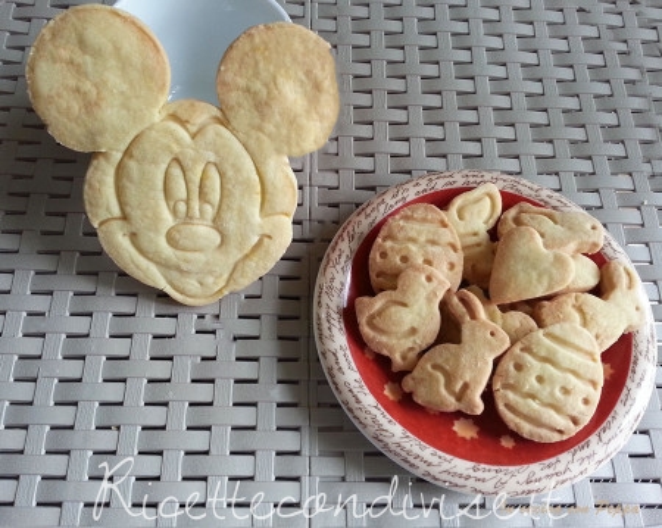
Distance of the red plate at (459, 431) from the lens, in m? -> 0.567 m
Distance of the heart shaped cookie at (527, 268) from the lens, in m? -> 0.576 m
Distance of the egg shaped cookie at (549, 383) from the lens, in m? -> 0.554 m
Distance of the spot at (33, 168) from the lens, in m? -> 0.651 m
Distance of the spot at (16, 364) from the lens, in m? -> 0.592 m
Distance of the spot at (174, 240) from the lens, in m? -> 0.577 m
